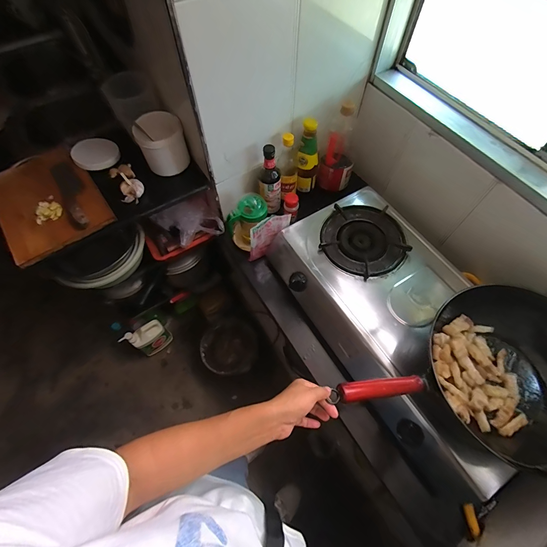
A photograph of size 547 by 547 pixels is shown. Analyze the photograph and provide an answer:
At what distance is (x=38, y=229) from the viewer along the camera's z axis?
27.83 inches

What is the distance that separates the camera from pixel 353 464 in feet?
3.547

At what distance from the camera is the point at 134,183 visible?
0.765 metres

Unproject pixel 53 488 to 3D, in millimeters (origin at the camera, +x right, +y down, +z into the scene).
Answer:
(-188, 183, 253)

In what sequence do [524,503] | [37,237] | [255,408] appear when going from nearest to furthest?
1. [255,408]
2. [524,503]
3. [37,237]

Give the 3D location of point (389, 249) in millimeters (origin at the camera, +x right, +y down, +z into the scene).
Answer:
(304, -64, 778)

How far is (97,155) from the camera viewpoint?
2.669ft

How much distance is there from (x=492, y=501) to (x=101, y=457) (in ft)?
2.423

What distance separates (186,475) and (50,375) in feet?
4.580

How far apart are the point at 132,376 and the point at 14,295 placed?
2.723 feet

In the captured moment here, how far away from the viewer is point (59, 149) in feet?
2.739

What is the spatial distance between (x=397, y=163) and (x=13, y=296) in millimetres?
1863

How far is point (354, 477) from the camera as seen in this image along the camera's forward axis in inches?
41.83

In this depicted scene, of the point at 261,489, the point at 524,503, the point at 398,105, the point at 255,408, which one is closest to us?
the point at 255,408

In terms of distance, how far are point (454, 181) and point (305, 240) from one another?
0.399m

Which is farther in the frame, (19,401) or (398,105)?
(19,401)

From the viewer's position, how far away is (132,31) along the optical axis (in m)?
0.769

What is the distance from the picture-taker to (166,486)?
35.2 centimetres

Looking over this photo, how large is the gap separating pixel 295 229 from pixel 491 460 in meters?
0.648

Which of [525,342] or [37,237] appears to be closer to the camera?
[525,342]

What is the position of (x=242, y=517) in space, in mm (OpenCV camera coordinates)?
(-34, 261, 318)

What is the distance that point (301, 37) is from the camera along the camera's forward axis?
62.8cm

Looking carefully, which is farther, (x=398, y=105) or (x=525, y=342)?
(x=398, y=105)
